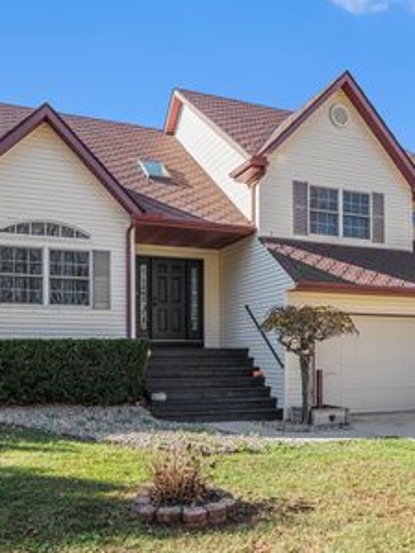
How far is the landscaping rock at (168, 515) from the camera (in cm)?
516.6
